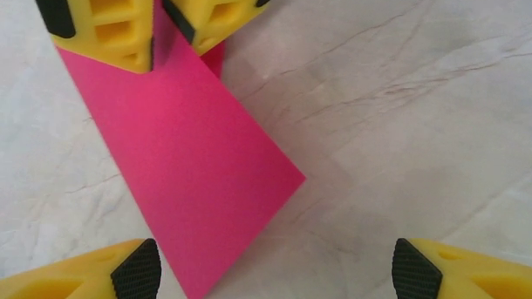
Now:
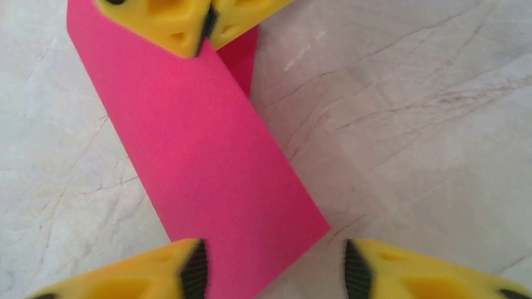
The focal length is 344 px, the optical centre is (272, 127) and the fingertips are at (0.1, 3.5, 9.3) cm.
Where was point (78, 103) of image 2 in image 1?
[62, 107]
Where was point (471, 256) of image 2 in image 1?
[413, 229]
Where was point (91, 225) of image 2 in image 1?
[76, 221]
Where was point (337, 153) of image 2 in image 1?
[297, 144]
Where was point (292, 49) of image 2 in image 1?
[259, 52]
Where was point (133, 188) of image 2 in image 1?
[116, 184]
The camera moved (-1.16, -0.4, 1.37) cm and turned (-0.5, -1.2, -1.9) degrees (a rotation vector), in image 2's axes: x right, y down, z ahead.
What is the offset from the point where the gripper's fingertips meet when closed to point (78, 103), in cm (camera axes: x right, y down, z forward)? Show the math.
In image 1: (62, 107)
Lens distortion: small
Without the rotation = (62, 107) rotated by (0.5, 1.2, 1.9) degrees = (72, 98)
Shift in x = 72 − 78 = -6 px, too small to triangulate
Depth ≈ 20.1 cm
Right of the camera ≈ -11.5 cm
Down from the camera ≈ -1.4 cm
Offset = (right, down, depth) − fingertips = (-11.5, -1.4, 20.1) − (0.1, 3.5, 9.3) = (-11.6, -4.9, 10.8) cm
Between the fingers? no
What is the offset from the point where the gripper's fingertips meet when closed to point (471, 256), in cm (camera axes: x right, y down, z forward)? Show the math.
In image 1: (413, 229)
Lens distortion: small
Without the rotation = (413, 229) rotated by (0.5, 1.2, 1.9) degrees = (418, 231)
Shift in x = 418 − 471 = -53 px
Pixels from centre = 418 − 272 = 146 px
Depth = (focal length × move right − pixels from centre × move ahead) ÷ shift = (344 × (-1.16) − 146 × 1.37) ÷ (-53) = (-399.04 − 200.02) ÷ (-53) = -599.06 ÷ (-53) = 11.3 cm
Right of the camera = (x − centre x) × depth ÷ focal length = (471 − 272) × 11.3 ÷ 344 = 6.5 cm
Down from the camera = (y − centre y) × depth ÷ focal length = (256 − 127) × 11.3 ÷ 344 = 4.2 cm
Offset = (right, down, depth) − fingertips = (6.5, 4.2, 11.3) − (0.1, 3.5, 9.3) = (6.4, 0.7, 2.0) cm
Between the fingers? no
